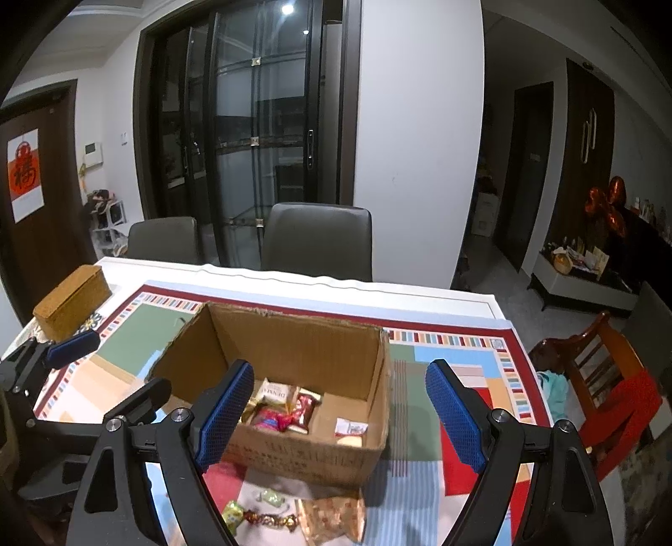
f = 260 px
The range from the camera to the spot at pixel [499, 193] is 2.73 metres.
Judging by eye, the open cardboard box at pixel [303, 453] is 0.18 metres from the camera.
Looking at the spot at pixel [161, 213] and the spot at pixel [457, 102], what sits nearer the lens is the spot at pixel [457, 102].
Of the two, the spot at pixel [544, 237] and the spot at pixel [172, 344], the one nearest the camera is the spot at pixel [172, 344].
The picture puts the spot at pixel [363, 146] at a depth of 1.09 metres.
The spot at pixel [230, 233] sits 1.62 metres from the camera.
